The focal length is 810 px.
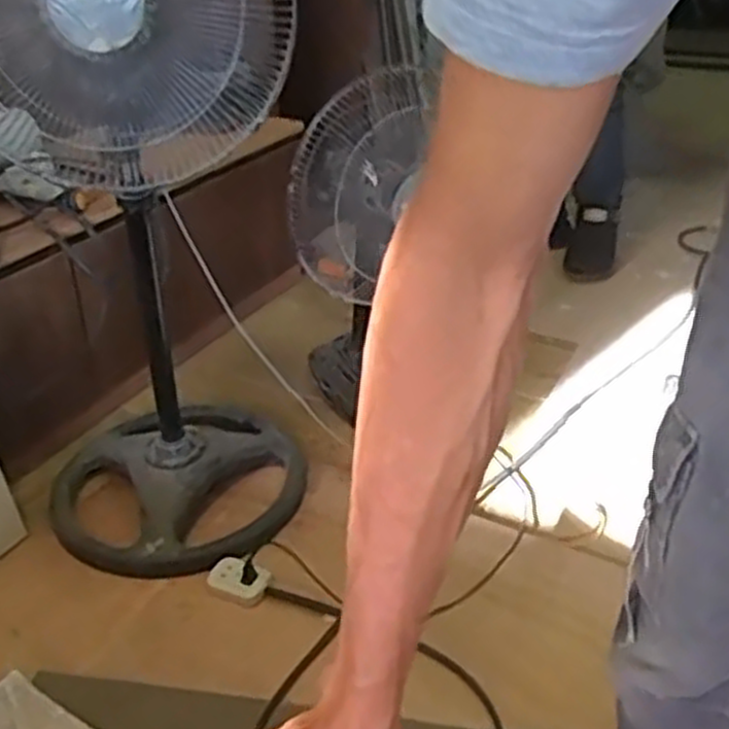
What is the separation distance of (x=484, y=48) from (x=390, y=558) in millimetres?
238

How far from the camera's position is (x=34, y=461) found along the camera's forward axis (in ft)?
4.72

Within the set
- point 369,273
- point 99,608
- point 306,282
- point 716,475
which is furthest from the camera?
point 306,282

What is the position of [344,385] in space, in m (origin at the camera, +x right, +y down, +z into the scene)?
(-0.039, 0.041, 1.589)

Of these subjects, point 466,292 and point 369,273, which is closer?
point 466,292

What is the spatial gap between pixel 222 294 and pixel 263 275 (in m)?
0.15

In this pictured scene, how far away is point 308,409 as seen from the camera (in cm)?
165.1

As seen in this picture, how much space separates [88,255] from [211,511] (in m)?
0.48

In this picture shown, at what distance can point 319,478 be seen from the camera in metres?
1.39

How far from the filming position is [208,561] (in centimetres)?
121.5

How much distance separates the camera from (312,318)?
2044 millimetres

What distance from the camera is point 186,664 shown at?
1.08m

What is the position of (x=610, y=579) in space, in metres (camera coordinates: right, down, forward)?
(0.379, 0.331, 1.271)

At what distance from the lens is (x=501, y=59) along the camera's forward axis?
0.27m

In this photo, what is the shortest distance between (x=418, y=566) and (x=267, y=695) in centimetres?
74.0

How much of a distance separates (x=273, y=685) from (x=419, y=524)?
0.76 m

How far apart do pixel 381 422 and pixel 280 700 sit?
76.9 cm

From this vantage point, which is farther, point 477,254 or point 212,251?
point 212,251

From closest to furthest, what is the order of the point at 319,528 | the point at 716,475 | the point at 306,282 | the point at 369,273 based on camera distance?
1. the point at 716,475
2. the point at 319,528
3. the point at 369,273
4. the point at 306,282

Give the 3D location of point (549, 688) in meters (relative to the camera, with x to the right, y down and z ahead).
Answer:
(0.252, 0.443, 1.126)

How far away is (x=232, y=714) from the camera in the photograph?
1017mm

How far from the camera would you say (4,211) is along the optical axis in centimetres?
137.4

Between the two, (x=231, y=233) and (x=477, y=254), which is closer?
(x=477, y=254)
